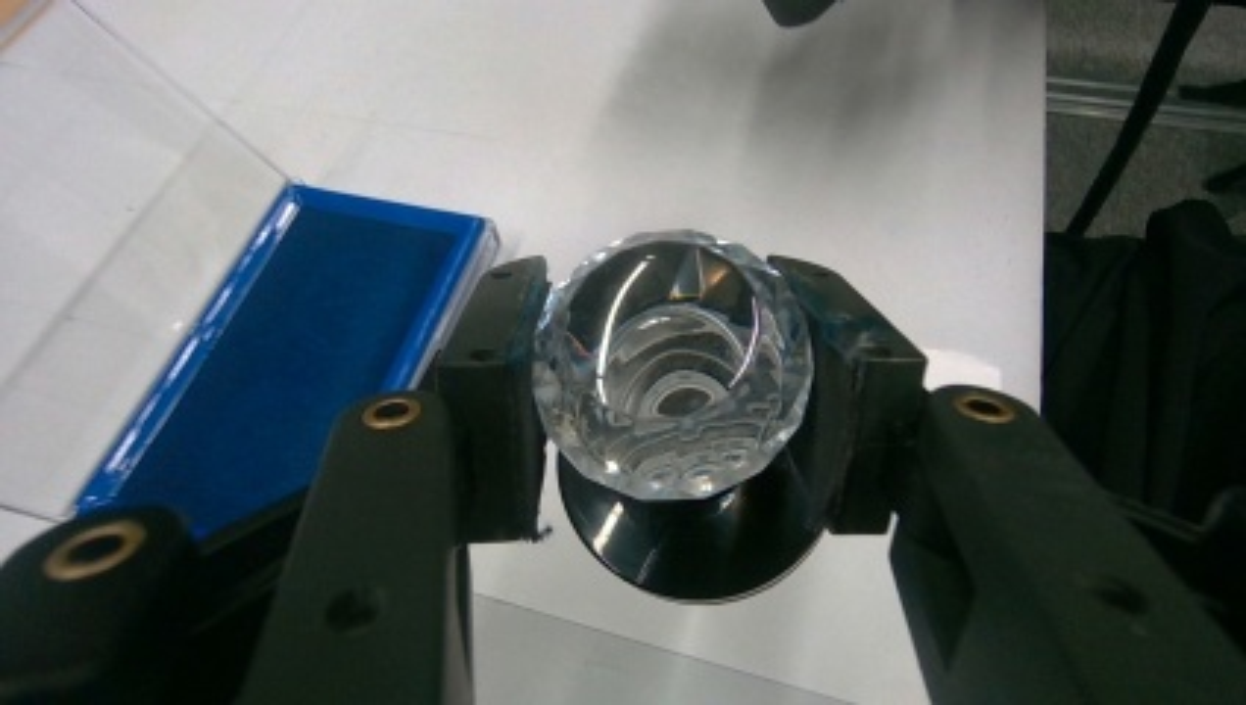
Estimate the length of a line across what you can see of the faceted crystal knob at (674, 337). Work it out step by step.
Real size ~ 3.9 cm
Opposite edges: (674, 233), (674, 497)
Apparent size = 497 - 233 = 264 px
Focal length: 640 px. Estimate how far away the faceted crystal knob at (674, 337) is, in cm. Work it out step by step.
Distance = focal length * real size / apparent size = 640 * 3.9 / 264 = 9.5 cm
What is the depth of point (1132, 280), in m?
0.289
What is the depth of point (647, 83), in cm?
27.3
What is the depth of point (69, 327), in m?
0.242
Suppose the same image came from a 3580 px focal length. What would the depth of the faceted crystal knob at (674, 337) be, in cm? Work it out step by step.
Distance = focal length * real size / apparent size = 3580 * 3.9 / 264 = 52.9 cm
